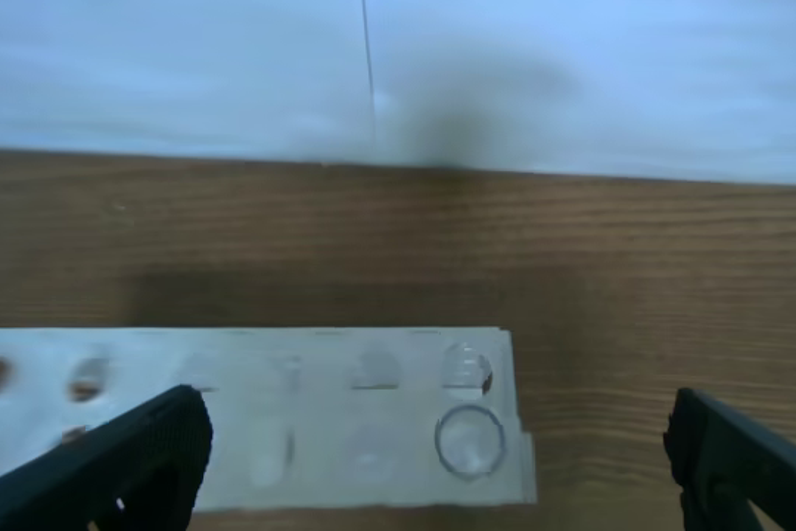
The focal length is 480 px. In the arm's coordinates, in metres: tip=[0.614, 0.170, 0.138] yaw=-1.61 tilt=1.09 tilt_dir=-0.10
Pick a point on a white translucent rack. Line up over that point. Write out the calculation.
White translucent rack: pixel (366, 413)
Where the gripper would land: (432, 450)
Error right in the picture ≈ -0.021 m
Error up in the picture ≈ 0.011 m
Picture right, in the arm's axes = (cos(yaw), sin(yaw)) = (cos(-1.61), sin(-1.61)) = (-0.039, -0.999)
Picture up, in the arm's axes = (-sin(yaw), cos(yaw)) = (0.999, -0.039)
Move = error right × picture right + error up × picture up = -0.021 × (-0.039, -0.999) + 0.011 × (0.999, -0.039) = (0.012, 0.021) m
Target = tip + move = (0.614, 0.170) + (0.012, 0.021) = (0.626, 0.191) m
Length of the move = √(0.012² + 0.021²) = 0.024 m
Lined up to begin with (within 0.02 m)? 0.024 ≥ 0.02, so no
